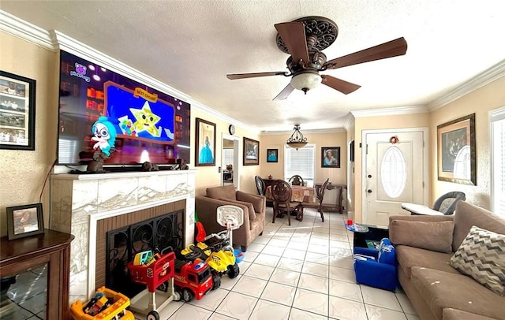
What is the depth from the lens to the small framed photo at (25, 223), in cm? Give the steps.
Edges: (6, 221), (43, 221)
Physical span across the view ≈ 26.3 cm
Span in pixels = 43 - 6 = 37 px
Focal length ≈ 200 px
Depth = focal length · physical span / span in pixels = 200 · 26.3 / 37 = 142.2 cm
